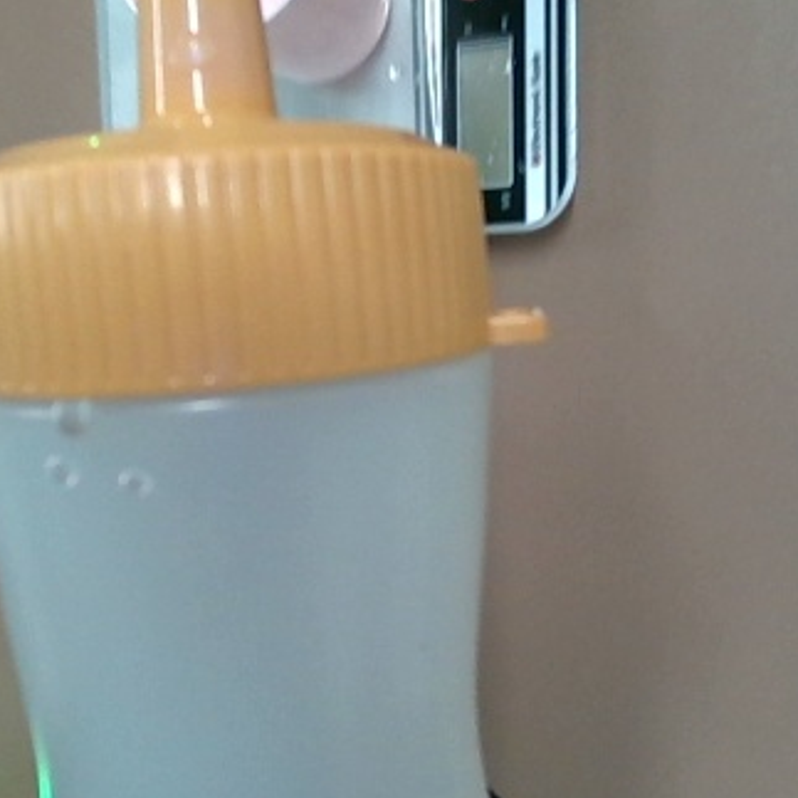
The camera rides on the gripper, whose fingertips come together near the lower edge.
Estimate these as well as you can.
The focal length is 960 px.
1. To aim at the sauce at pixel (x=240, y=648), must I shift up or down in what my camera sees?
up
